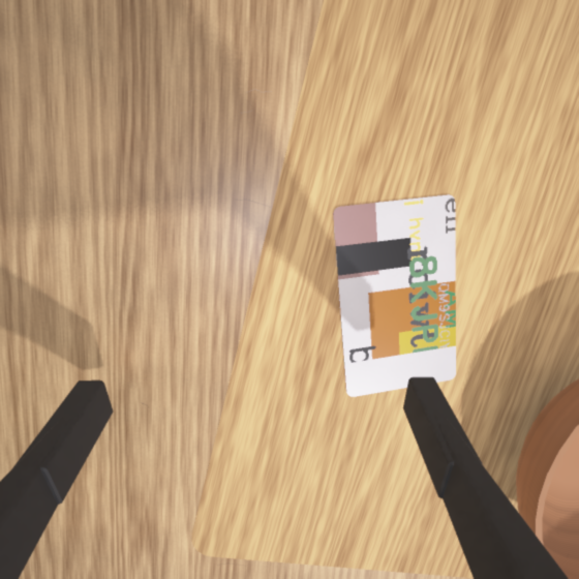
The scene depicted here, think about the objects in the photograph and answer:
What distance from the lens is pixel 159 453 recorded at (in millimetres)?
156

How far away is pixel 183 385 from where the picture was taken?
151 millimetres

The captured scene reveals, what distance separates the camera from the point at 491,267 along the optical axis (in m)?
0.161

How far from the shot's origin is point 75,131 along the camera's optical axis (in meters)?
0.127

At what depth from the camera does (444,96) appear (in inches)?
5.61

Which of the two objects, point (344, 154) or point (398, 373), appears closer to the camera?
point (344, 154)

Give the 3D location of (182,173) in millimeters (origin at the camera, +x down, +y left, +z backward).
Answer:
(-44, 41, -134)

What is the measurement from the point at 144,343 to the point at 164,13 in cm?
12.2

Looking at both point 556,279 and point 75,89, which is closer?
point 75,89

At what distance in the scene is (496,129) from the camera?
148 mm

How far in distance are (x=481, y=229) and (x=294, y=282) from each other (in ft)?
0.285

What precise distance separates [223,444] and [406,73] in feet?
0.569

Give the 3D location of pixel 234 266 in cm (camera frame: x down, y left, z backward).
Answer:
(-1.0, 2.3, -14.4)

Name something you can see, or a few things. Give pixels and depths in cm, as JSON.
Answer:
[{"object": "card", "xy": [396, 292], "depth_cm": 15.5}]

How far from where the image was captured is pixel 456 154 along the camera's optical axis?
0.148 m

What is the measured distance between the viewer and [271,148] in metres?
0.137

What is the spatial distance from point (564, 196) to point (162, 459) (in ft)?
0.706
